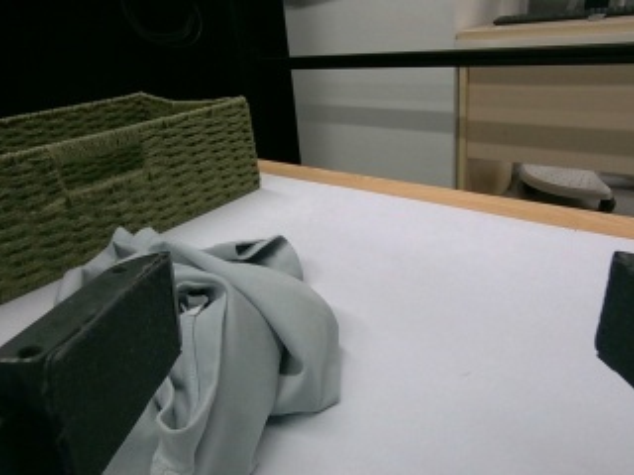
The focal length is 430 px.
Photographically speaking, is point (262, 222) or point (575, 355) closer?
point (575, 355)

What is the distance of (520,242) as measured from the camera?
372 mm

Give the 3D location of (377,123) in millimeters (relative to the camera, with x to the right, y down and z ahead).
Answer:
(225, -419, 1571)

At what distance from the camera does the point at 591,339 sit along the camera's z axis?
0.255 m

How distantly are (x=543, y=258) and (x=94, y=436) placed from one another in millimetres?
356

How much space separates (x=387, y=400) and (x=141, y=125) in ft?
1.198

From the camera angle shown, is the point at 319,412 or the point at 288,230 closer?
the point at 319,412

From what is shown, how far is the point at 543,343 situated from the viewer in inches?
10.18

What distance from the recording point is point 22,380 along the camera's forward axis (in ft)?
0.188

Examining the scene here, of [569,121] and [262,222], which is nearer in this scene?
[262,222]

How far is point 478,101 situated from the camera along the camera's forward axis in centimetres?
137.6

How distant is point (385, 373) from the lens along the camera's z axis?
254 millimetres

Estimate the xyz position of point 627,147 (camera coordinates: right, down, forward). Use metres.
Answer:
(0.889, -0.259, 1.166)

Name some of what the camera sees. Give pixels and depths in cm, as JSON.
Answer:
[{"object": "garment", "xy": [246, 317], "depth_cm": 22.0}, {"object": "basket", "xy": [78, 198], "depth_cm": 42.0}]

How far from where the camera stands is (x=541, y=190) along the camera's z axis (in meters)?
1.792

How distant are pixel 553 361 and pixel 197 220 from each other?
0.391m

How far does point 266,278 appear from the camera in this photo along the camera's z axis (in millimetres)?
252

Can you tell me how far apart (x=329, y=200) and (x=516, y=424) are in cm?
34.1
